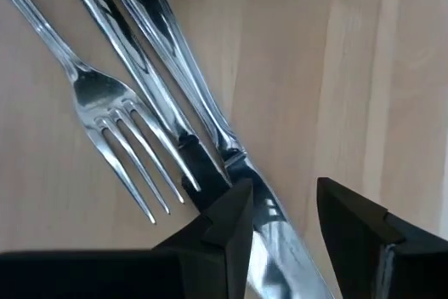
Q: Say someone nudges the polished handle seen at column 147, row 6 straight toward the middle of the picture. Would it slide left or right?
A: Right
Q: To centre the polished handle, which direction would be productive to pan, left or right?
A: Left
